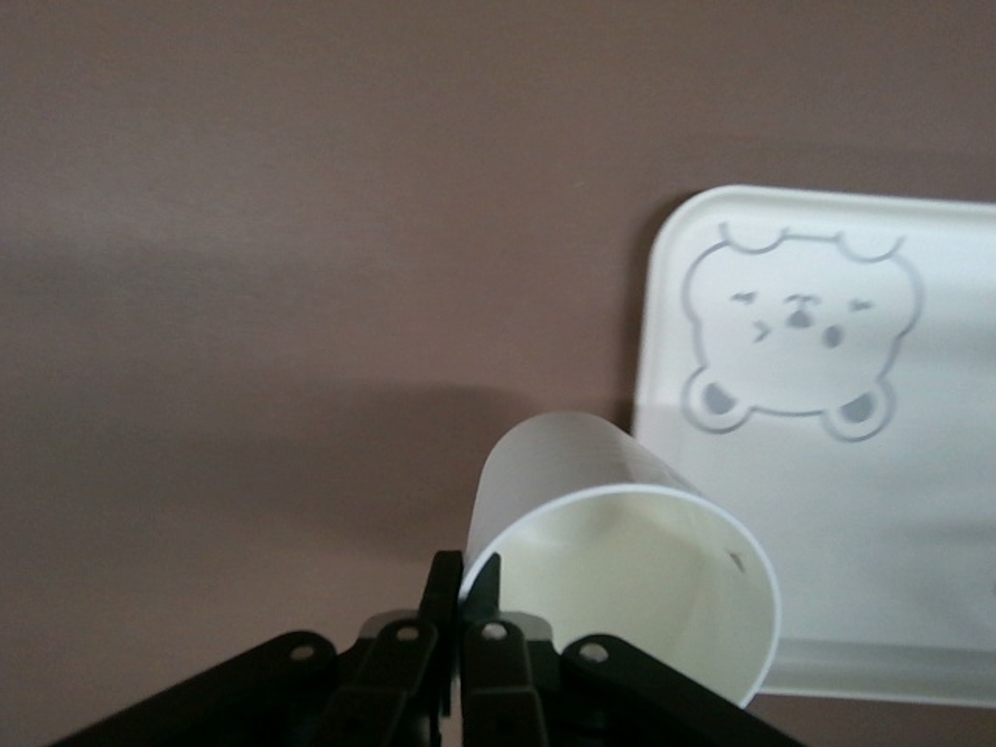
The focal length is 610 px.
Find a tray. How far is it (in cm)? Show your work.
Position in the image: (817, 382)
Opposite edges: (814, 192), (814, 694)
Apparent size = 694 - 192 = 502 px
True size: about 22.2 cm
Depth = focal length * true size / apparent size = 610 * 22.2 / 502 = 27.0 cm
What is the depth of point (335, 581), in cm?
27.4
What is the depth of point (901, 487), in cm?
26.8
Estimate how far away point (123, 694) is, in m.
0.281
